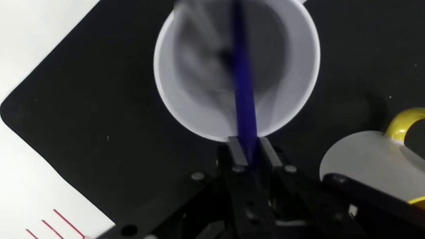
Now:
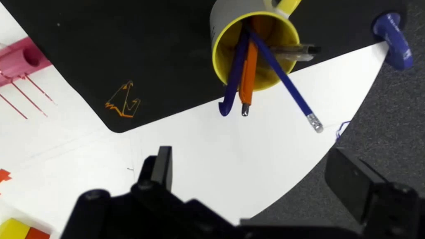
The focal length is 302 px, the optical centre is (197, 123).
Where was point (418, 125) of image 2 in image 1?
out of view
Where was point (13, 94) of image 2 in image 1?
out of view
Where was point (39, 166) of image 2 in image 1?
out of view
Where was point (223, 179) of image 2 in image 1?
out of view
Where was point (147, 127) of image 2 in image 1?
out of view
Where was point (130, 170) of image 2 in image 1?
out of view
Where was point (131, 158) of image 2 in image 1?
out of view
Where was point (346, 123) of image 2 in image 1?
out of view
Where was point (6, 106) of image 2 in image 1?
out of view
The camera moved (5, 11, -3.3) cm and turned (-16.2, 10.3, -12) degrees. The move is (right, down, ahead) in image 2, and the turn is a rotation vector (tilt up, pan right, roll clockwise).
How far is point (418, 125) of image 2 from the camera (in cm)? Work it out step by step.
Same point in image 1: out of view, so can't triangulate
Depth ~ 138.3 cm
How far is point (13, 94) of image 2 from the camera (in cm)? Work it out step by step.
Same point in image 1: out of view, so can't triangulate
Depth ~ 44.0 cm
